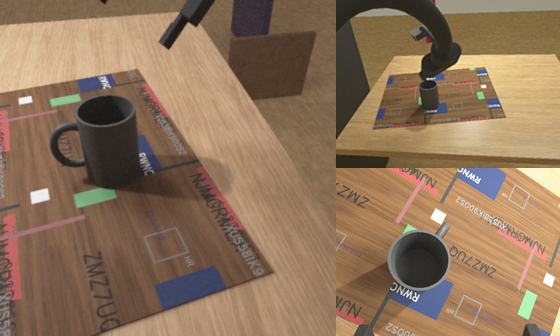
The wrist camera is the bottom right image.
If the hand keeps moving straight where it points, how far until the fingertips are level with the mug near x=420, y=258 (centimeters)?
17.3 cm.
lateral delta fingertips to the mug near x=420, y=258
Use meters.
0.055 m left.
